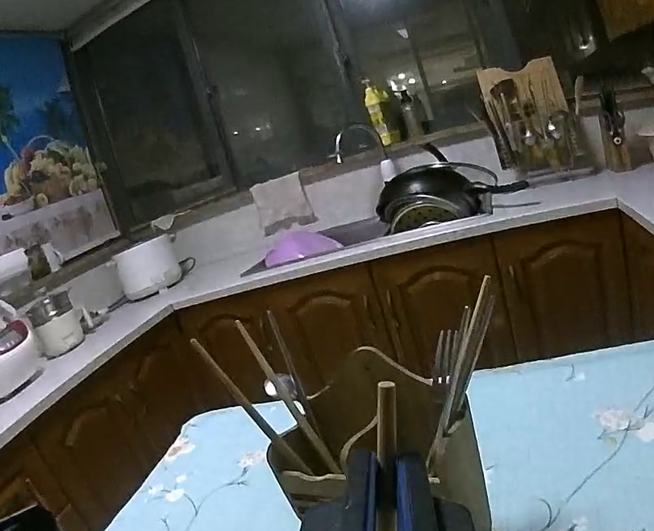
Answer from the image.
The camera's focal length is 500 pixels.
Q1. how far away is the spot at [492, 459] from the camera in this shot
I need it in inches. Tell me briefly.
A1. The spot at [492, 459] has a depth from the camera of 17 inches.

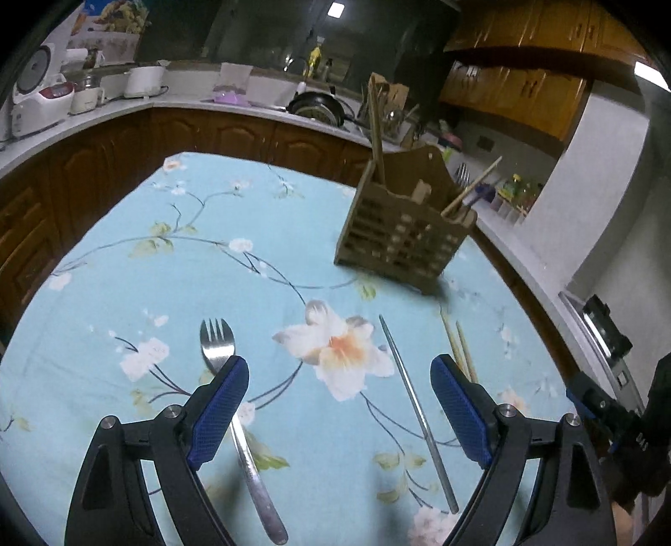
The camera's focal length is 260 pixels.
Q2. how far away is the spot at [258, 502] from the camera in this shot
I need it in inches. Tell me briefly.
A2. The spot at [258, 502] has a depth from the camera of 6 inches.

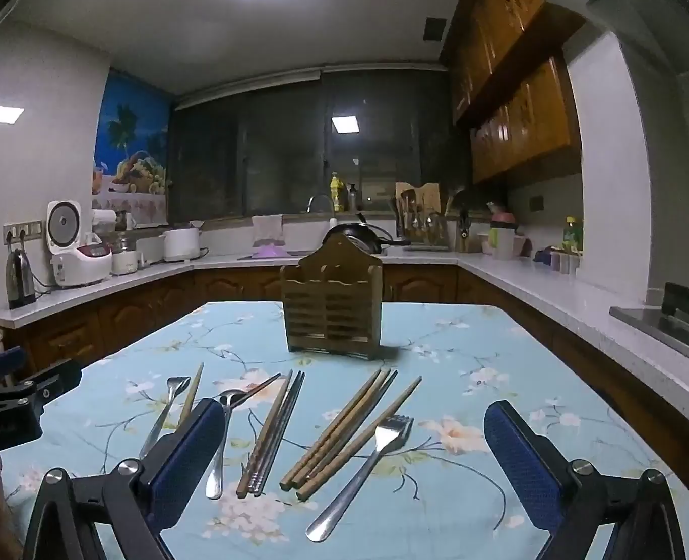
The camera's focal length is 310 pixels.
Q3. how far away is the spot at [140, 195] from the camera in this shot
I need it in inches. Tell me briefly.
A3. The spot at [140, 195] has a depth from the camera of 71 inches.

